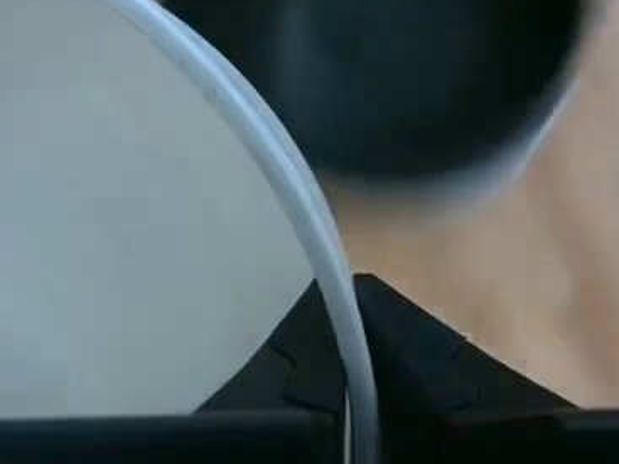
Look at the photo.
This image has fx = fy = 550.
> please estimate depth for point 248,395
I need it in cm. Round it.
6
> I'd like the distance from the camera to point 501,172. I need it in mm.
306
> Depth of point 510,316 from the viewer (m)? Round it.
0.30
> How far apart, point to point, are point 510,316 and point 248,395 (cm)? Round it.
27
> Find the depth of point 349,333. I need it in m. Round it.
0.08
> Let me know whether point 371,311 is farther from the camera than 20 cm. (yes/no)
no
